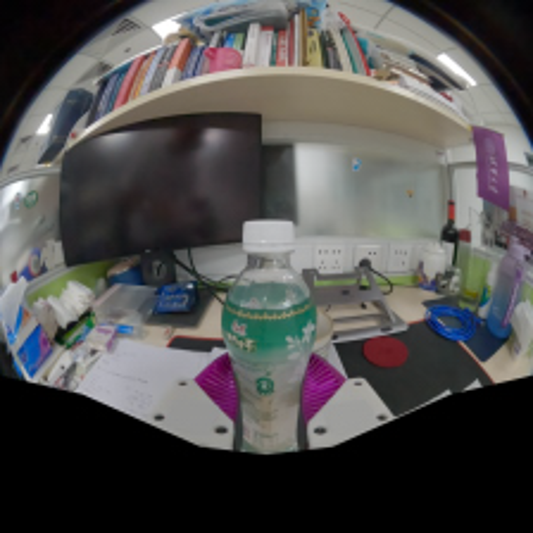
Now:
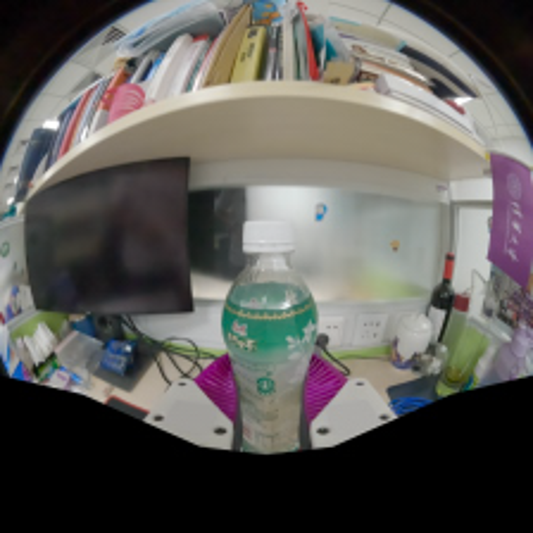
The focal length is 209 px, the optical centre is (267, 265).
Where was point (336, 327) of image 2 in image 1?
[375, 253]
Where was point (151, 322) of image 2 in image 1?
[208, 263]
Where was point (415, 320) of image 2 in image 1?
[433, 246]
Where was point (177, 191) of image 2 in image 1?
[253, 139]
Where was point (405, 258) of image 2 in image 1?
[418, 204]
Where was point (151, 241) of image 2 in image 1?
[229, 177]
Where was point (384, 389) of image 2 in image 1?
[419, 302]
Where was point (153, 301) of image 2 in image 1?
[226, 231]
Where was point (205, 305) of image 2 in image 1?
hidden
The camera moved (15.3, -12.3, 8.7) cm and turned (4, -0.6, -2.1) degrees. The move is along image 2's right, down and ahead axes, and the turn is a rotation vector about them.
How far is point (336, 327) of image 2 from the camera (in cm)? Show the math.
In image 1: (375, 253)
Lens distortion: too large to triangulate
Depth ~ 44.0 cm
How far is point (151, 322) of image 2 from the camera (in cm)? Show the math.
In image 1: (208, 263)
Lens distortion: too large to triangulate
Depth ~ 47.8 cm
